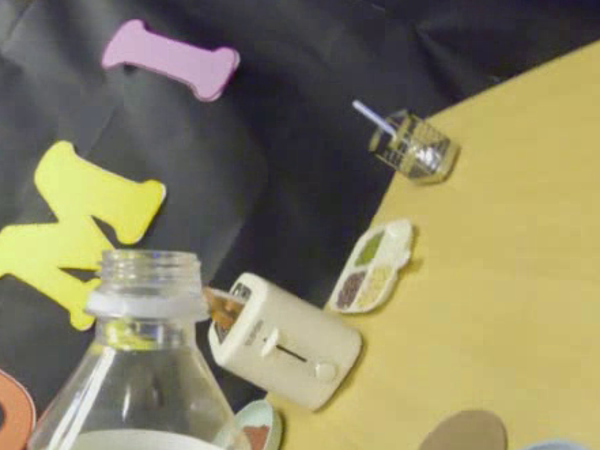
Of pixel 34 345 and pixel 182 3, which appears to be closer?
pixel 34 345

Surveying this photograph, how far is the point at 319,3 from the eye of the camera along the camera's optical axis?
93.3 cm

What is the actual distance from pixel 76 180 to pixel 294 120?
457 mm

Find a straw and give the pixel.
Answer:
(374, 117)

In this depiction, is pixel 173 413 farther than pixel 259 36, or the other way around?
pixel 259 36

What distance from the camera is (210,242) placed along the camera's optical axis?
31.53 inches

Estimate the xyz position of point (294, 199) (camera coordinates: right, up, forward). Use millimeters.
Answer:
(-9, 56, 849)

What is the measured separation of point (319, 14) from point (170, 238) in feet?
2.292

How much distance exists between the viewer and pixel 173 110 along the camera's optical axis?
82.5cm

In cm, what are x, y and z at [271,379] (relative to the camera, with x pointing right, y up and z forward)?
(-2.7, -21.6, 51.1)

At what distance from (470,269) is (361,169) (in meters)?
0.438

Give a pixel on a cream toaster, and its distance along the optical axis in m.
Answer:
(289, 345), 0.504 m

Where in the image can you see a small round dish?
(257, 435)

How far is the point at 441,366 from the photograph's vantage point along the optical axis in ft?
1.394

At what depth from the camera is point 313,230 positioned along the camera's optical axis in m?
0.847

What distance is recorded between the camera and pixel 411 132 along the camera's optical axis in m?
0.637

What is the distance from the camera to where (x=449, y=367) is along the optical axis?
0.411m

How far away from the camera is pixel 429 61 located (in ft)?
3.204

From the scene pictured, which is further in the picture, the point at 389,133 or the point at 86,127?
the point at 86,127

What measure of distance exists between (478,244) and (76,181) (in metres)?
0.714
